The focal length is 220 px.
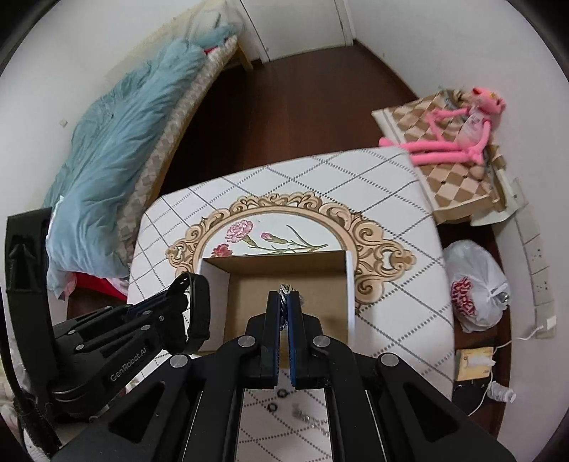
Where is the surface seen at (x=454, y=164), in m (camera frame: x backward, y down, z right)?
(-0.481, -0.234, 0.518)

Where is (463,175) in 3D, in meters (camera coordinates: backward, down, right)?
(-0.457, -0.195, 0.531)

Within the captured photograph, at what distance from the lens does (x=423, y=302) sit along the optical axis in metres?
0.221

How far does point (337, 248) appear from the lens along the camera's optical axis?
0.935 ft

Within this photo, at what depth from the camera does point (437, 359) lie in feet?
0.609

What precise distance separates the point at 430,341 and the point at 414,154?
0.556 metres

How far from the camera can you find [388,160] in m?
0.310

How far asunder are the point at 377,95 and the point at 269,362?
142.4 centimetres

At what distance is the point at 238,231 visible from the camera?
347 mm

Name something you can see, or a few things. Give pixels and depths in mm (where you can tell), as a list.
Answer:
- pink plush toy (461, 139)
- plastic bag (476, 284)
- blue blanket (117, 149): 478 mm
- silver chain bracelet (286, 289)

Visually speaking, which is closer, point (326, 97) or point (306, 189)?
point (306, 189)

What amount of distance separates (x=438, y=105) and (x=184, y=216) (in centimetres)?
86.2

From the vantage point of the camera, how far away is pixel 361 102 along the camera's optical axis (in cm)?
101.6

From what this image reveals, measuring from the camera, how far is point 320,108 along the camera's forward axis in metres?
1.077

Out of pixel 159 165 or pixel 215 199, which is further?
pixel 159 165

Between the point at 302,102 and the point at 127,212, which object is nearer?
the point at 127,212

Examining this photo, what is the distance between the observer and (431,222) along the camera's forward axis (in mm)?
254

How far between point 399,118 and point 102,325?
0.870 m
